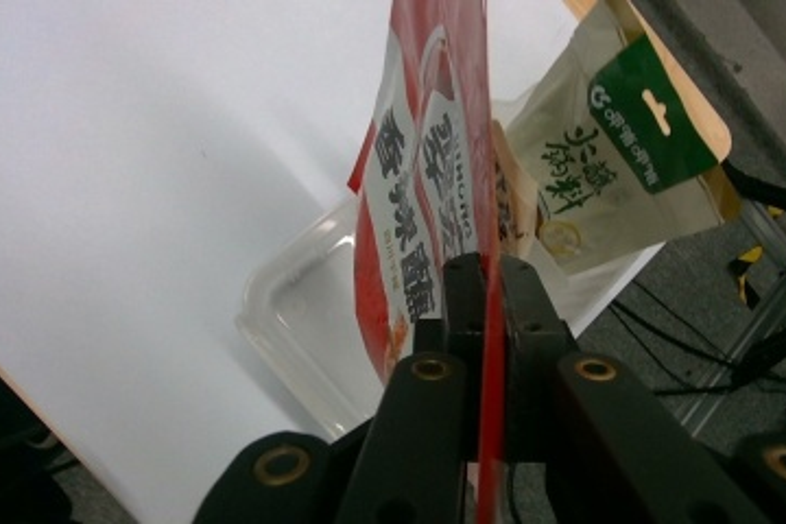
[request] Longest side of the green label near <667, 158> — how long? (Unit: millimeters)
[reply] Approximately 70 mm
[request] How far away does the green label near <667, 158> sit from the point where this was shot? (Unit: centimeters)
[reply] Approximately 24.2 cm
